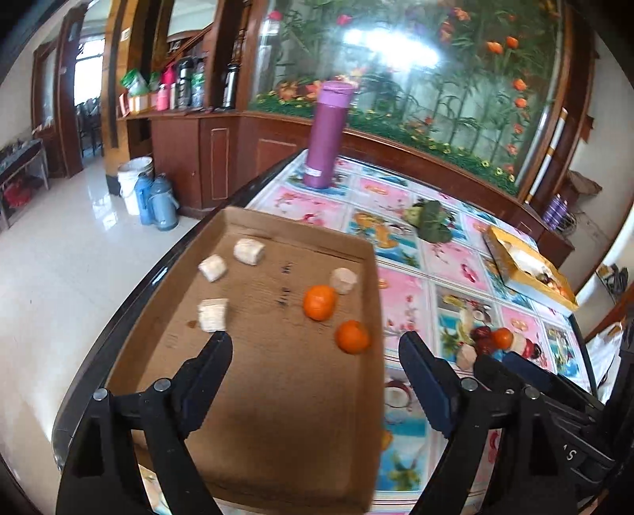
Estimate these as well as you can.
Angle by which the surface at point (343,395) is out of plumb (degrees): 89°
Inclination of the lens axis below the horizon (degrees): 40°
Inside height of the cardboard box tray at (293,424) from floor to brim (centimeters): 2.9 centimeters
